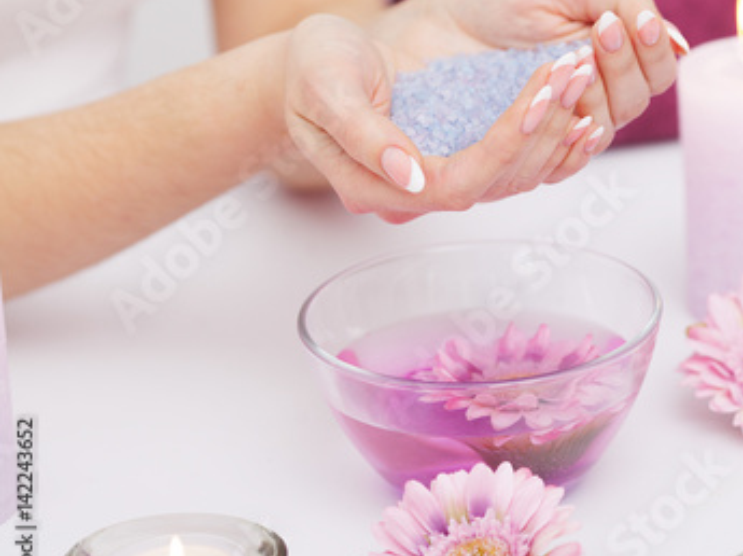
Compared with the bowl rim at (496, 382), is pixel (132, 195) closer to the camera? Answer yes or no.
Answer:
No
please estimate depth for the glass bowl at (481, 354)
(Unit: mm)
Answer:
Around 1067 millimetres
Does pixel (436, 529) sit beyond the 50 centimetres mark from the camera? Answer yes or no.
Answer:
Yes
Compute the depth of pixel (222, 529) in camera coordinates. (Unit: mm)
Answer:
Around 976 millimetres
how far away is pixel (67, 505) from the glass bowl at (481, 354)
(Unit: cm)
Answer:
Around 17.8 centimetres
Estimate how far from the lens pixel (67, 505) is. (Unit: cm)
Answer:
Around 106.4 centimetres
